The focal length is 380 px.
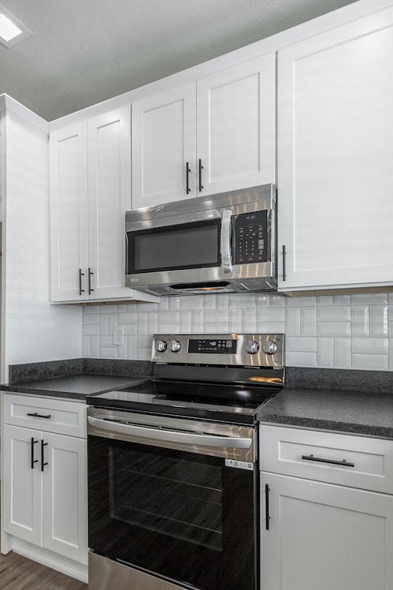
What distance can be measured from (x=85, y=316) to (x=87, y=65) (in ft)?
4.92

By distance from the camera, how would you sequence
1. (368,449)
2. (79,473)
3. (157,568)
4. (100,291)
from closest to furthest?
1. (368,449)
2. (157,568)
3. (79,473)
4. (100,291)

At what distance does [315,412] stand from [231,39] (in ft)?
6.15

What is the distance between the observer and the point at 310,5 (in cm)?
188

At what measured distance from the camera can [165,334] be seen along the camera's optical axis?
2.25 metres

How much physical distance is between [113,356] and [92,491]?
38.5 inches

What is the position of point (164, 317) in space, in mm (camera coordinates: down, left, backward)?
(144, 201, -2331)

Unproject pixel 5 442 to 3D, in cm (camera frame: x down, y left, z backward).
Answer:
(82, 107, -202)

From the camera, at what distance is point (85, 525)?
1.72m

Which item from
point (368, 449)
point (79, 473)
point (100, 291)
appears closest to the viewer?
point (368, 449)

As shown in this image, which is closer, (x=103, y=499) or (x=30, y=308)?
(x=103, y=499)

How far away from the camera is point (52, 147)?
7.94 feet

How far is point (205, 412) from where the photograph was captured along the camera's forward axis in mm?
1414

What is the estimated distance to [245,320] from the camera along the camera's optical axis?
2.10 meters

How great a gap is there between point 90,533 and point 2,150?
2.07m

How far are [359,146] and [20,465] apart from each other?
224 centimetres

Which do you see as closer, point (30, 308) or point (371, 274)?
point (371, 274)

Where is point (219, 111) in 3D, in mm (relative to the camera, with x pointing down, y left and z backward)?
(-865, -104, -1900)

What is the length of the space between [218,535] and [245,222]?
1.29 metres

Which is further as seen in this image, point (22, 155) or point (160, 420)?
point (22, 155)

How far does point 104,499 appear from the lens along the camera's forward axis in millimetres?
1613

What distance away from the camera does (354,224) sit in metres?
1.61

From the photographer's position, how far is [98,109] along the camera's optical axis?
7.38ft
